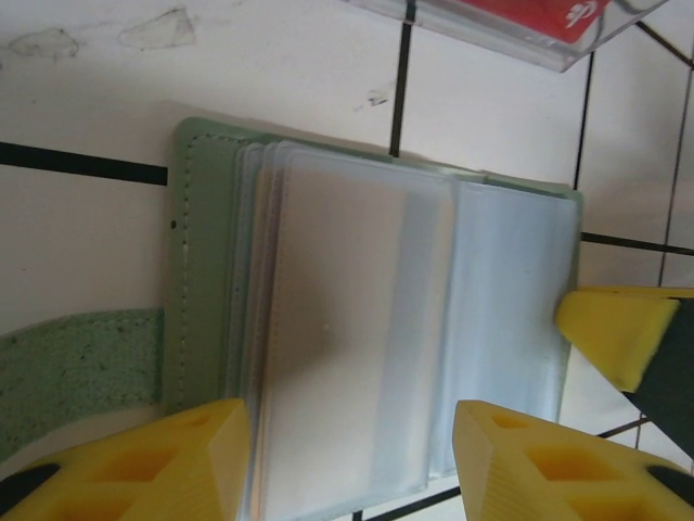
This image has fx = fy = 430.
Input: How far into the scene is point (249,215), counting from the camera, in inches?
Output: 3.9 in
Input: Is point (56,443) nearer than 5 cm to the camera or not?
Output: no
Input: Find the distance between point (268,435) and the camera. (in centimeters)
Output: 10.6 cm
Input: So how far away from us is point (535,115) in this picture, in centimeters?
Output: 16.0 cm
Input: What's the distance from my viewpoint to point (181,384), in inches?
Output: 3.8 in
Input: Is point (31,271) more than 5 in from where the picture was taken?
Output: no
